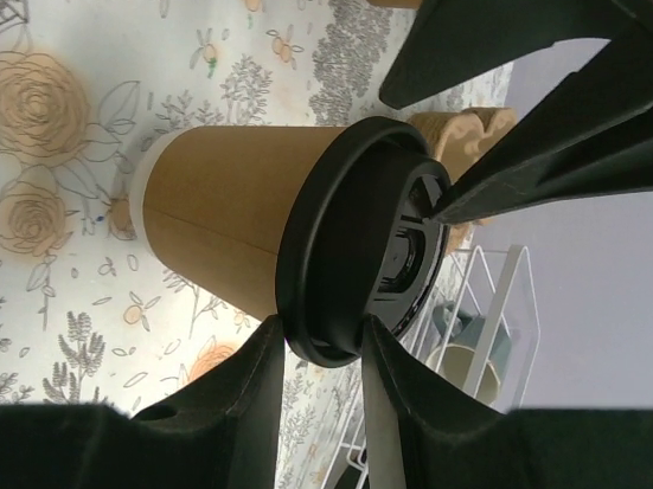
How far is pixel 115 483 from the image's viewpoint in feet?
0.110

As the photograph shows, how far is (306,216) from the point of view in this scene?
13.0 centimetres

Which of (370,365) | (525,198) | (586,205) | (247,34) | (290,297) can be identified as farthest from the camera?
(586,205)

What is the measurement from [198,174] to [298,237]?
56mm

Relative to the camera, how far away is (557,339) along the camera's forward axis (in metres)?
0.616

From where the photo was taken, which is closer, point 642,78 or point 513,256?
point 642,78

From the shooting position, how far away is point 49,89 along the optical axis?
17.3cm

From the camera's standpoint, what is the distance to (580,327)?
0.604 metres

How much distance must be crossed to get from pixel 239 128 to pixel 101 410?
0.158m

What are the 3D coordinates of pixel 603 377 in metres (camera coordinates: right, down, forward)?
(0.354, 0.169, 0.582)

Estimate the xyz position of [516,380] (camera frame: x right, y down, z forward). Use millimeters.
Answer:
(262, 189, 635)

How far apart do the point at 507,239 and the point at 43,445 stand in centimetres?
69.5

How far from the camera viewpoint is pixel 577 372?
1.960 feet

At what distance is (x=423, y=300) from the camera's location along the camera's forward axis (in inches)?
6.86

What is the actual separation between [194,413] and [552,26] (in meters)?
0.205

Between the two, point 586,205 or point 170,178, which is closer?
point 170,178

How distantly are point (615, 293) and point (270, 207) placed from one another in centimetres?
59.6

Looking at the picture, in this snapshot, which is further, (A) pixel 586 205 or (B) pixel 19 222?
(A) pixel 586 205

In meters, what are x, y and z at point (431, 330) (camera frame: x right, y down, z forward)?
(0.121, 0.100, 0.533)

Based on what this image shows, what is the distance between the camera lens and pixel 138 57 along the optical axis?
20.0cm

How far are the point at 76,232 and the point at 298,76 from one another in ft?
0.532

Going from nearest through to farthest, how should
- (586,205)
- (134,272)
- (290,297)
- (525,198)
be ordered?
1. (290,297)
2. (525,198)
3. (134,272)
4. (586,205)

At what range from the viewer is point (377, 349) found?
10.8 centimetres
